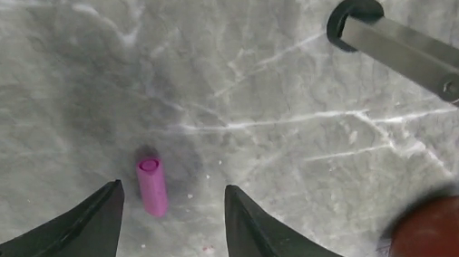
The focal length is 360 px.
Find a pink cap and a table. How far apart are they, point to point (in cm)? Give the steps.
Pink cap: pixel (152, 185), depth ≈ 17.1 cm
Table: pixel (34, 47), depth ≈ 12.6 cm
Gap in the image plane ≈ 6.6 cm
Depth gap = 17.1 − 12.6 = 4.5 cm
Total distance = √(gap in the image plane² + depth gap²) = √(6.6² + 4.5²) = 8.0 cm
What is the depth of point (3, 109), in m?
0.136
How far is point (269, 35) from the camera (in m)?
0.149
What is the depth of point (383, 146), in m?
0.215
